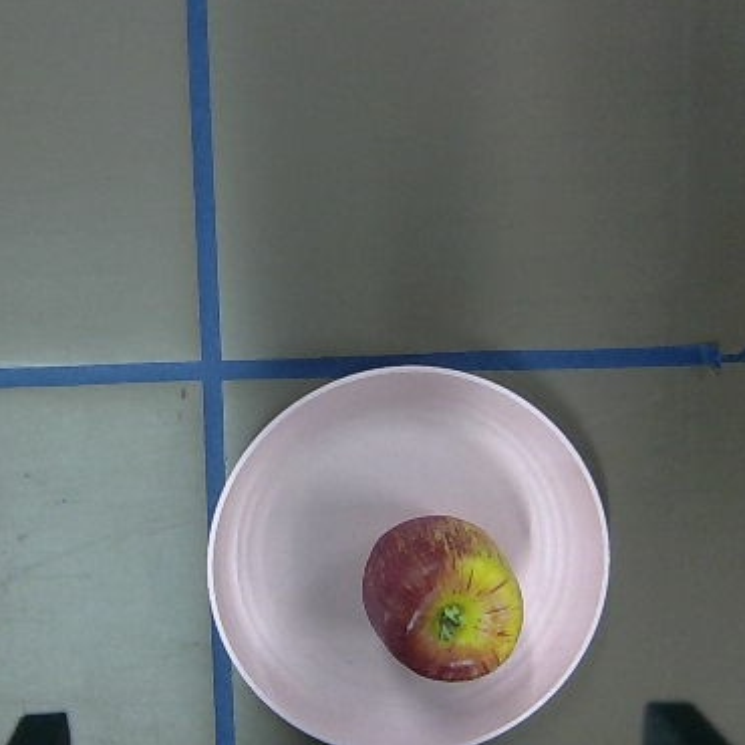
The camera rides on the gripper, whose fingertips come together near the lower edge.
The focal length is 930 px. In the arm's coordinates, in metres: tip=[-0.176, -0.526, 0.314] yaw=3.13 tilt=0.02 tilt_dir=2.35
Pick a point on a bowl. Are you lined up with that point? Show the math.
Bowl: at (385, 448)
Going straight down, the gripper lands at: (292, 438)
Offset right in the image ≈ 0.047 m
Offset up in the image ≈ -0.006 m
Image right, in the arm's axes = (cos(yaw), sin(yaw)) = (cos(3.13), sin(3.13)) = (-1.000, 0.012)
Image up, in the arm's axes = (-sin(yaw), cos(yaw)) = (-0.012, -1.000)
Move = offset right × image right + offset up × image up = 0.047 × (-1.000, 0.012) + (-0.006) × (-0.012, -1.000) = (-0.047, 0.007) m
Target = tip + move = (-0.176, -0.526) + (-0.047, 0.007) = (-0.223, -0.519) m
Length of the move = √((-0.047)² + 0.007²) = 0.048 m
Lined up (within 0.02 m)? 0.048 ≥ 0.02, so no
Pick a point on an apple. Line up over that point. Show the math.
Apple: at (439, 584)
Going straight down, the gripper lands at: (292, 438)
Offset right in the image ≈ 0.063 m
Offset up in the image ≈ -0.056 m
Image right, in the arm's axes = (cos(yaw), sin(yaw)) = (cos(3.13), sin(3.13)) = (-1.000, 0.012)
Image up, in the arm's axes = (-sin(yaw), cos(yaw)) = (-0.012, -1.000)
Move = offset right × image right + offset up × image up = 0.063 × (-1.000, 0.012) + (-0.056) × (-0.012, -1.000) = (-0.062, 0.057) m
Target = tip + move = (-0.176, -0.526) + (-0.062, 0.057) = (-0.238, -0.469) m
Length of the move = √((-0.062)² + 0.057²) = 0.084 m
Lined up before moving (within 0.02 m)? 0.084 ≥ 0.02, so no
